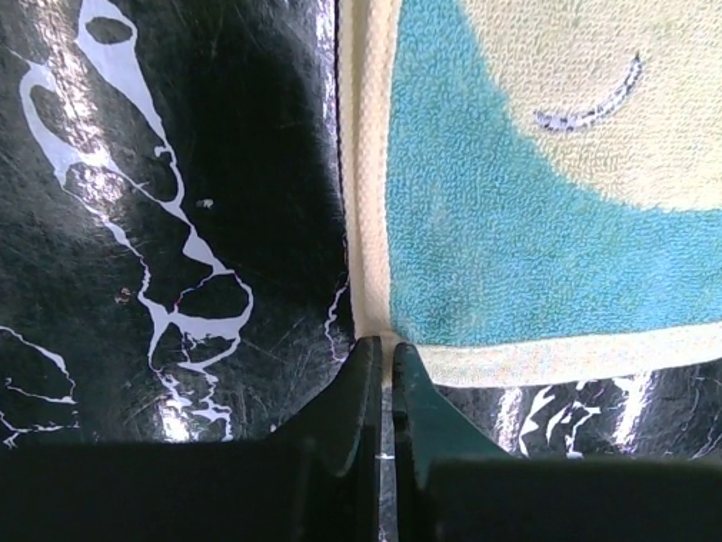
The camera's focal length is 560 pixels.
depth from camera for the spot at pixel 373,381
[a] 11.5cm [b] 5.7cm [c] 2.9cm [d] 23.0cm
a

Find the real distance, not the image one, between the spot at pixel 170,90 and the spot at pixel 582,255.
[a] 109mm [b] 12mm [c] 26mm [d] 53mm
a

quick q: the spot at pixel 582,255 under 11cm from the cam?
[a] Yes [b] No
b

